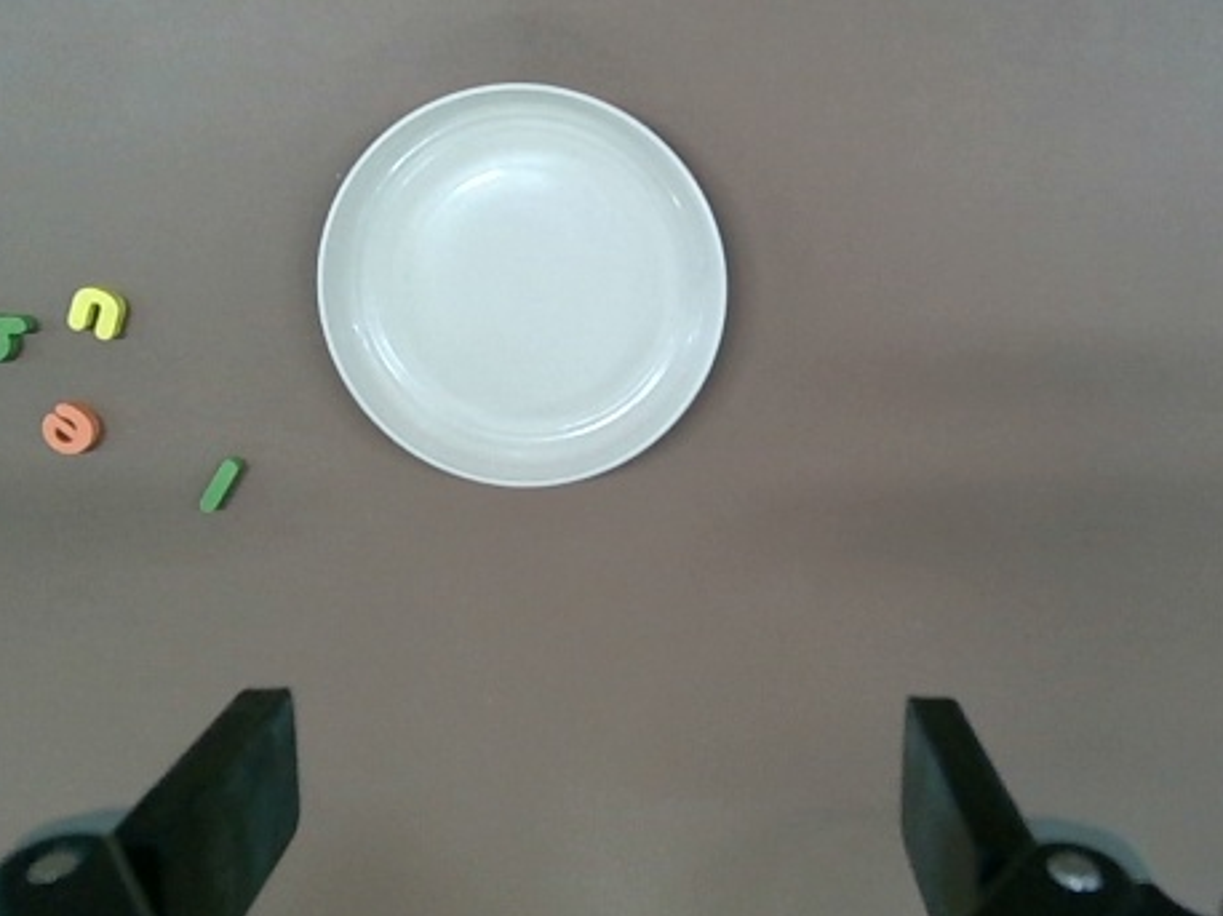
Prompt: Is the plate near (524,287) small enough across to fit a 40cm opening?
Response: yes

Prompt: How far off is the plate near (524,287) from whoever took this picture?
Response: 52.4cm

